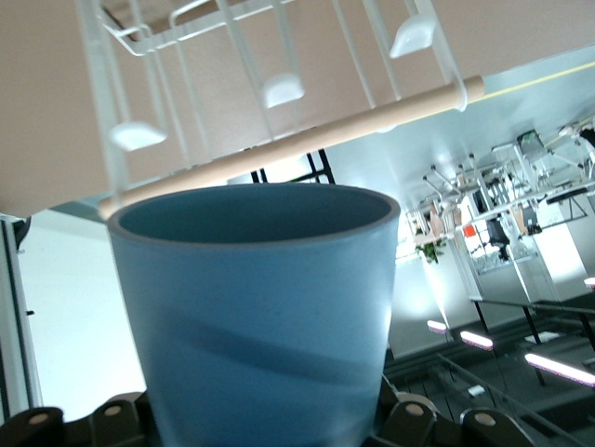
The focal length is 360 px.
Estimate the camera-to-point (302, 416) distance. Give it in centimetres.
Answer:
8.4 centimeters
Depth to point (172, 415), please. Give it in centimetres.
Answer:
8.9 centimeters
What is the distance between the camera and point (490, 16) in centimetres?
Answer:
44.4 centimeters
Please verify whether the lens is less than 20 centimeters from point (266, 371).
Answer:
yes
